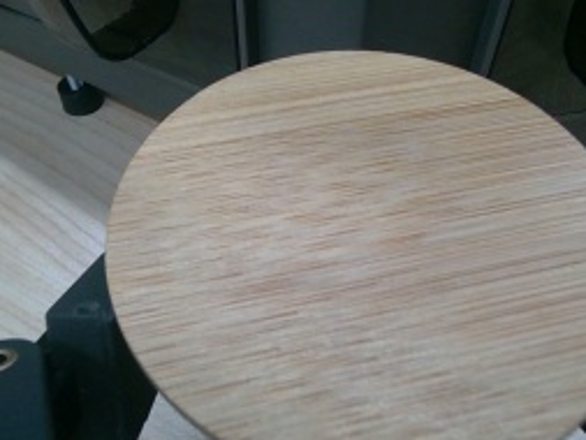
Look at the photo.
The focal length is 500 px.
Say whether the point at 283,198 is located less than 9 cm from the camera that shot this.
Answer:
Yep
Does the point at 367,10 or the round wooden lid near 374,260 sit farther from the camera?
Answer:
The point at 367,10
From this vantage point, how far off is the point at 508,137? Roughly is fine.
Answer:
7 cm
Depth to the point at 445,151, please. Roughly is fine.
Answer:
7 cm
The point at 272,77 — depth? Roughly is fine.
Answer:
8 cm
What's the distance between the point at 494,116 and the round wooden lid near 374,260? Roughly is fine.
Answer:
3 cm
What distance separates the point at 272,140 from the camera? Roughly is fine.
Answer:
7 cm
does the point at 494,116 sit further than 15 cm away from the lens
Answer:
Nope
